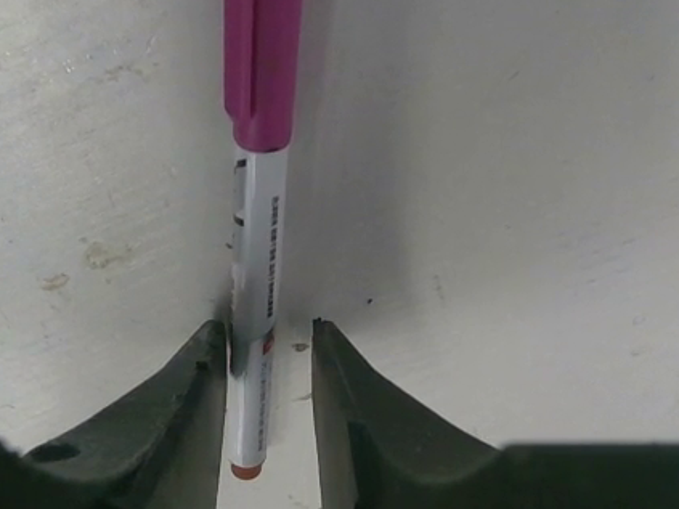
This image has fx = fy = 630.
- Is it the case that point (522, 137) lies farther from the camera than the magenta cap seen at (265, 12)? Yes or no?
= yes
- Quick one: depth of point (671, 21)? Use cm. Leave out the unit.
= 12.1
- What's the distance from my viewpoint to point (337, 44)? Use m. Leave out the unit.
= 0.113
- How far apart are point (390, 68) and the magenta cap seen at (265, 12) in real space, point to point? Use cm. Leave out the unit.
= 2.8
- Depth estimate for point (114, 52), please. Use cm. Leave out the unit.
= 10.7
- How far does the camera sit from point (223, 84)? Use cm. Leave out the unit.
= 11.0
